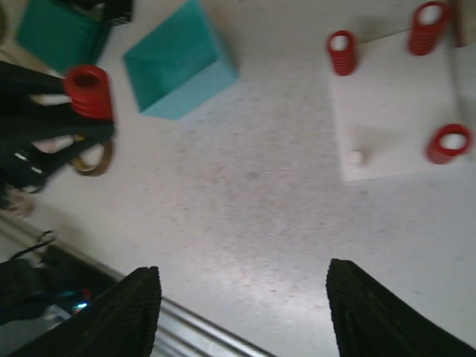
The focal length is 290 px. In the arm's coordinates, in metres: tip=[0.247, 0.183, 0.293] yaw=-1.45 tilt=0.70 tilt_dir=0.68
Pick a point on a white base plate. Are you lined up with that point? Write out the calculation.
White base plate: at (397, 98)
Going straight down, the gripper lands at: (337, 226)
Offset right in the picture ≈ 0.072 m
Offset up in the picture ≈ 0.144 m
Picture right, in the arm's axes = (cos(yaw), sin(yaw)) = (cos(-1.45), sin(-1.45)) = (0.121, -0.993)
Picture up, in the arm's axes = (-sin(yaw), cos(yaw)) = (0.993, 0.121)
Move = offset right * picture right + offset up * picture up = 0.072 * (0.121, -0.993) + 0.144 * (0.993, 0.121) = (0.152, -0.054) m
Goal = tip + move = (0.247, 0.183) + (0.152, -0.054) = (0.399, 0.129) m
Length of the move = sqrt(0.152^2 + (-0.054)^2) = 0.161 m
Lined up (within 0.02 m)? 0.161 >= 0.02, so no
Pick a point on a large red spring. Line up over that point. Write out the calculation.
Large red spring: at (430, 18)
Going straight down, the gripper lands at: (337, 226)
Offset right in the picture ≈ 0.097 m
Offset up in the picture ≈ 0.196 m
Picture right, in the arm's axes = (cos(yaw), sin(yaw)) = (cos(-1.45), sin(-1.45)) = (0.121, -0.993)
Picture up, in the arm's axes = (-sin(yaw), cos(yaw)) = (0.993, 0.121)
Move = offset right * picture right + offset up * picture up = 0.097 * (0.121, -0.993) + 0.196 * (0.993, 0.121) = (0.206, -0.073) m
Goal = tip + move = (0.247, 0.183) + (0.206, -0.073) = (0.453, 0.110) m
Length of the move = sqrt(0.206^2 + (-0.073)^2) = 0.219 m
Already lined up (within 0.02 m)? 0.219 >= 0.02, so no
